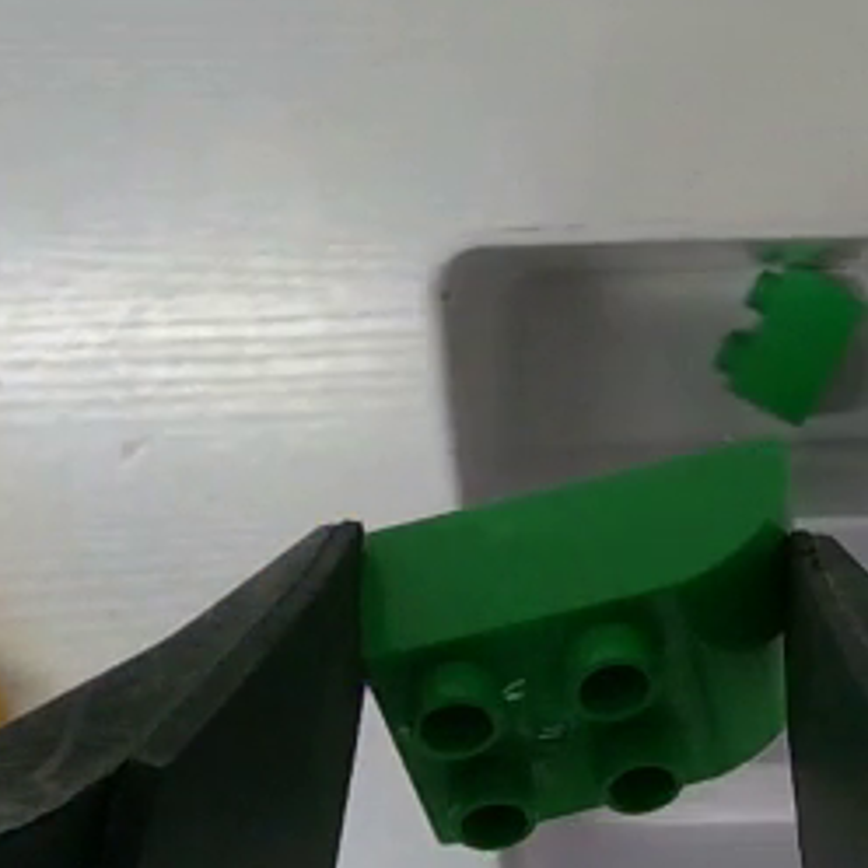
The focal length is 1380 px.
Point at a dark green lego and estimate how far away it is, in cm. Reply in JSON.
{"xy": [575, 642], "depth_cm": 13.5}
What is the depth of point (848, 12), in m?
0.34
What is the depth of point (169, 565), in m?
0.34
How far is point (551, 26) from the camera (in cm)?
33.4
